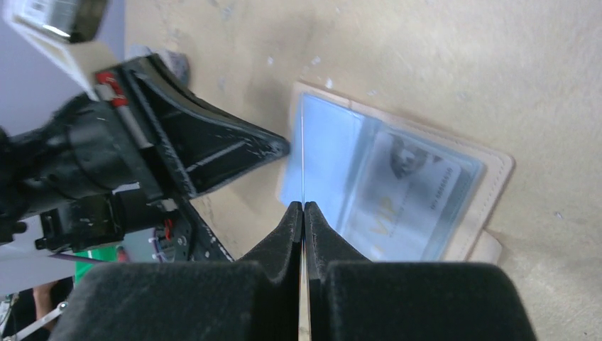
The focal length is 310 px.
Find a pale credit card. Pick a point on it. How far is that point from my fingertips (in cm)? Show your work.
Where the fingertips would meet: at (303, 207), depth ≈ 15.0 cm
Pale credit card: at (408, 181), depth ≈ 18.2 cm
Forward = object depth − fingertip depth = 18.2 − 15.0 = 3.2 cm
Right of the fingertips ≈ 6.2 cm
Down from the fingertips ≈ -1.2 cm
Straight-line distance = √(forward² + right² + down²) = √(3.2² + 6.2² + (-1.2)²) = 7.1 cm
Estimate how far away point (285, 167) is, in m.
0.267
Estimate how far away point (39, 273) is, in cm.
75.9
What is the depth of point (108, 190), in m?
0.221
